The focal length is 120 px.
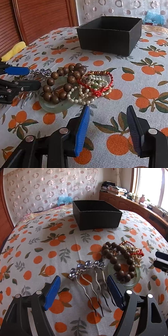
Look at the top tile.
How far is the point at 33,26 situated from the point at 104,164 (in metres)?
1.126

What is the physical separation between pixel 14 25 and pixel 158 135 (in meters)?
1.087

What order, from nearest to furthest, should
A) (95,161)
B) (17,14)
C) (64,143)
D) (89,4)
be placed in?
(64,143), (95,161), (17,14), (89,4)

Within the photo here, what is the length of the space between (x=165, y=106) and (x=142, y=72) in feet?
0.250

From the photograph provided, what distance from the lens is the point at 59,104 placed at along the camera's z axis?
17.4 centimetres

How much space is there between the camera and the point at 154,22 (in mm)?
1447

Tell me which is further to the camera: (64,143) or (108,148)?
(108,148)

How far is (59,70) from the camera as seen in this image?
20.6cm

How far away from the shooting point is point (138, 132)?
0.074m

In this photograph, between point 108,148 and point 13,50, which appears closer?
point 108,148

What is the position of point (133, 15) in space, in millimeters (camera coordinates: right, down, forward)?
(823, -1206, 1679)

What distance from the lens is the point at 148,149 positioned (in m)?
0.059

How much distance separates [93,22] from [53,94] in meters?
0.225

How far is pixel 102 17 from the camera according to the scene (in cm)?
31.6

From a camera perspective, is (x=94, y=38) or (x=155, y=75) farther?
(x=94, y=38)

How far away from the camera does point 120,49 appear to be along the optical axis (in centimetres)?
22.6

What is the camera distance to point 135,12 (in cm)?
162.3

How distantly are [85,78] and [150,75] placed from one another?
10.9 cm

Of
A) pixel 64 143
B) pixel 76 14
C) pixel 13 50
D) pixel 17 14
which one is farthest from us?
pixel 76 14

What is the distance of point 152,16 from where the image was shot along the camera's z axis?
1.493 m

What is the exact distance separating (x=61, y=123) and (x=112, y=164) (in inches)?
3.30

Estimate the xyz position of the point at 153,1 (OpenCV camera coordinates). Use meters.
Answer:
(1.072, -1.395, 1.324)

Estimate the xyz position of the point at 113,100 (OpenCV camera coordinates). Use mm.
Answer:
(40, 23, 159)
